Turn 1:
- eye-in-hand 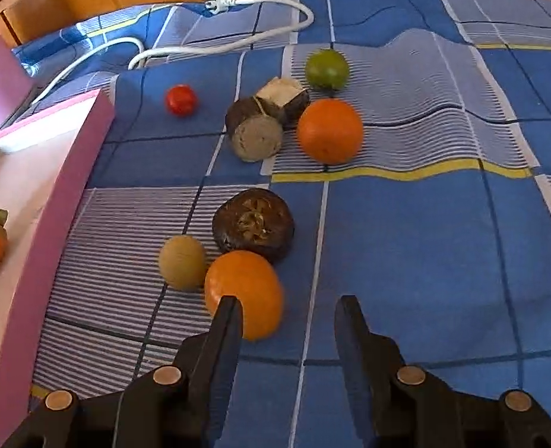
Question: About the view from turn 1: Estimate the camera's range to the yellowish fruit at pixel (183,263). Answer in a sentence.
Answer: The yellowish fruit at pixel (183,263) sits about 0.175 m away.

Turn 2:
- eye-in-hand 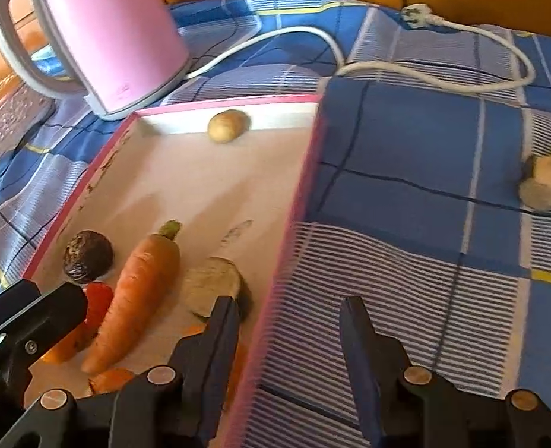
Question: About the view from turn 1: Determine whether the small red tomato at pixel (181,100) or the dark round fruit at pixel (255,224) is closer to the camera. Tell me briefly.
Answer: Should be the dark round fruit.

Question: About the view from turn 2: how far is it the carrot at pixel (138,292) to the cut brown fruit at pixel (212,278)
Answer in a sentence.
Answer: The distance is about 0.049 m.

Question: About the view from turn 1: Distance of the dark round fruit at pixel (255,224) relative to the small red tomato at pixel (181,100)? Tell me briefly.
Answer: Close to 0.152 m.

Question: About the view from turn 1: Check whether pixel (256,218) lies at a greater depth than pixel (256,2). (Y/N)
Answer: N

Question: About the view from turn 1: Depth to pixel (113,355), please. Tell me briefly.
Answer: Around 0.167 m.

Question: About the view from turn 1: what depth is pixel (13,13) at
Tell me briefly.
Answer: Depth: 0.433 m.

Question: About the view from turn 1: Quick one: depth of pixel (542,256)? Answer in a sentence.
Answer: That's 0.144 m.

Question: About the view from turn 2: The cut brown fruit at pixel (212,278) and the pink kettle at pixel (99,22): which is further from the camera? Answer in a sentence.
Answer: The pink kettle sits farther back.

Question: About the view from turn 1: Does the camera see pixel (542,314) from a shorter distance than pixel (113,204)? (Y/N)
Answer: Y

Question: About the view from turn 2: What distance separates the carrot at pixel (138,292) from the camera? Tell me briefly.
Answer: Around 0.199 m.

